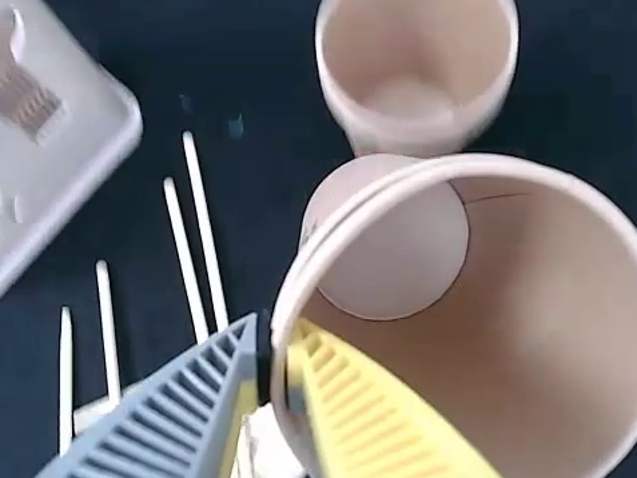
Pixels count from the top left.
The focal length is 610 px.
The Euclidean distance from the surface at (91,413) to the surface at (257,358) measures 0.23 metres.
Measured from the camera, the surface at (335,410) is 0.10 metres away.
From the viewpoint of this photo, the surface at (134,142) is 0.35 metres away.
